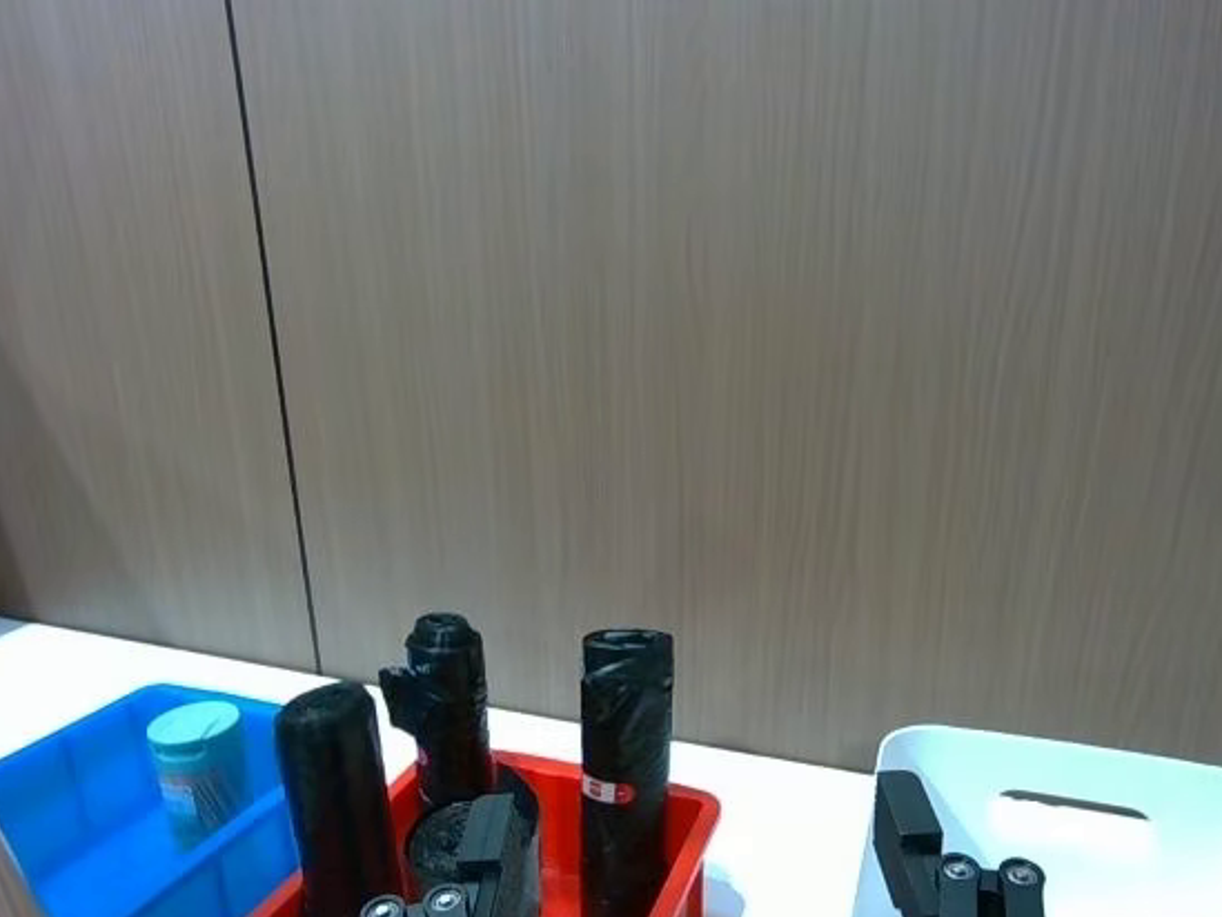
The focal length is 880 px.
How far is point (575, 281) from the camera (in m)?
0.58
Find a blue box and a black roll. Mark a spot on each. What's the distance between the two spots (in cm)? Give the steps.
Blue box: at (139, 906), depth ≈ 38.3 cm
Black roll: at (624, 662), depth ≈ 42.1 cm
Offset across the image ≈ 23.6 cm
Depth offset = 42.1 − 38.3 = 3.8 cm
Total distance = √(offset across the image² + depth offset²) = √(23.6² + 3.8²) = 23.9 cm
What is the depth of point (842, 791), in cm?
59.6
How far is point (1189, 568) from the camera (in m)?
0.51
